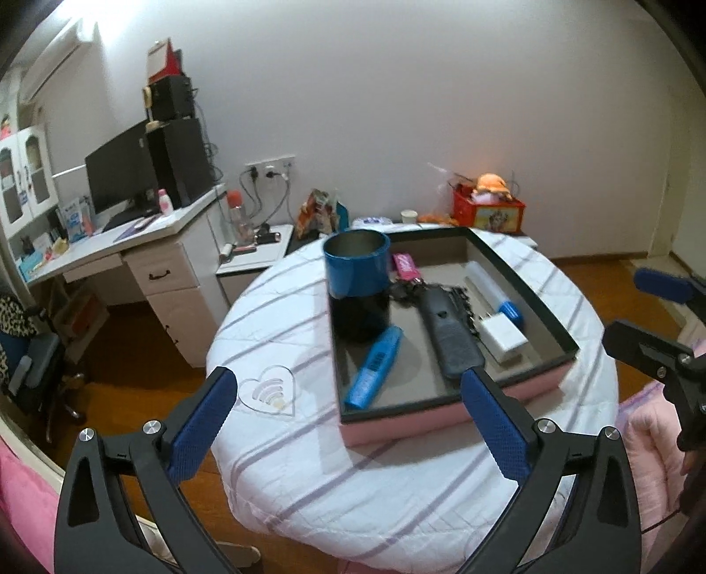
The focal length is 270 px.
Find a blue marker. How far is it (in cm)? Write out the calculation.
Position in the image: (374, 369)
Endpoints: (364, 362), (388, 375)
Size in the image = √((388 - 364)² + (375 - 362)²) = 27 px
Real size ≈ 2.7 cm
Distance = focal length × real size / size in the image = 270 × 2.7 / 27 = 27.0 cm
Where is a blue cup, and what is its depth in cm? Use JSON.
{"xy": [356, 270], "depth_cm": 25.0}
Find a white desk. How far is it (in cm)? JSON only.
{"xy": [119, 239], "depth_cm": 77.8}
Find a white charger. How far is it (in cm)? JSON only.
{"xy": [503, 336], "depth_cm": 25.3}
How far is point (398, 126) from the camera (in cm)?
103.6
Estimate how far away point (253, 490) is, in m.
0.179
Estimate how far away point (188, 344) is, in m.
1.056
